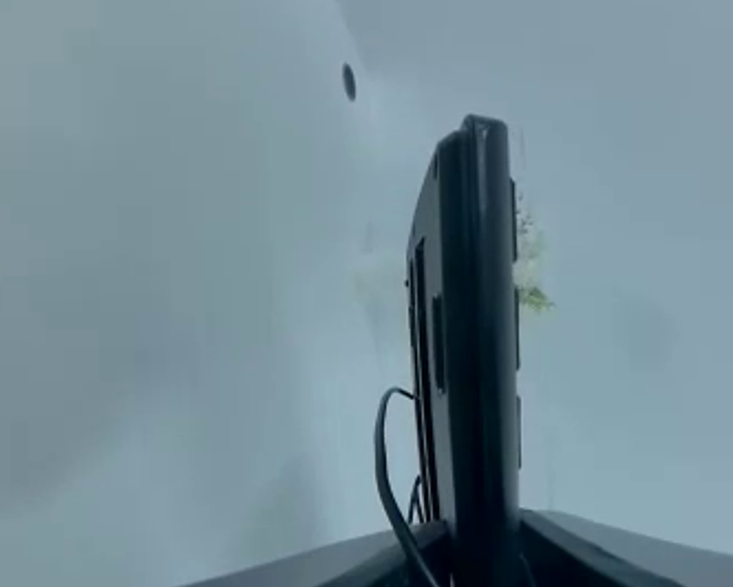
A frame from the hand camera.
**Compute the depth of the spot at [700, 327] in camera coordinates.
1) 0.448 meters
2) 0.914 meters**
1)

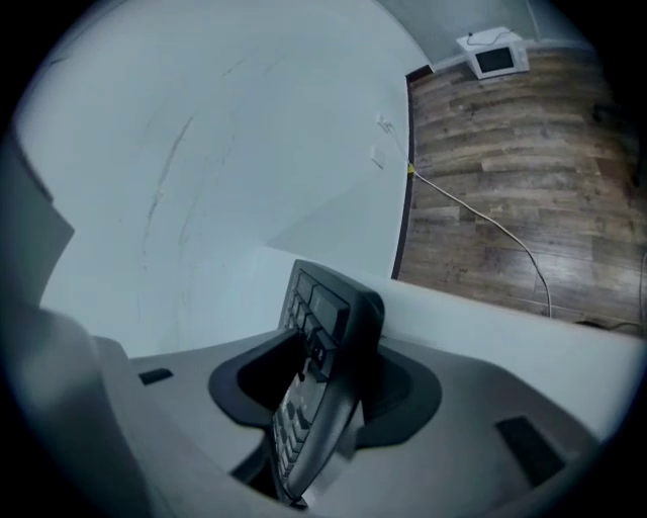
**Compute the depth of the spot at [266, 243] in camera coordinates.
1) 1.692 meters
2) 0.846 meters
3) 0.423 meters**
3)

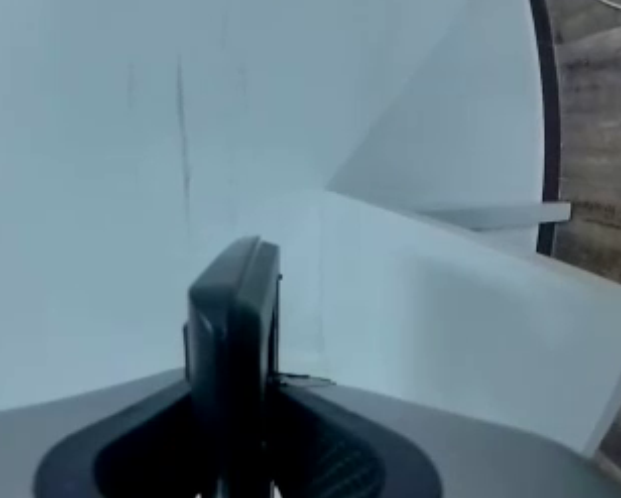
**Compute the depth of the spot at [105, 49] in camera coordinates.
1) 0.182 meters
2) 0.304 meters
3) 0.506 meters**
3)

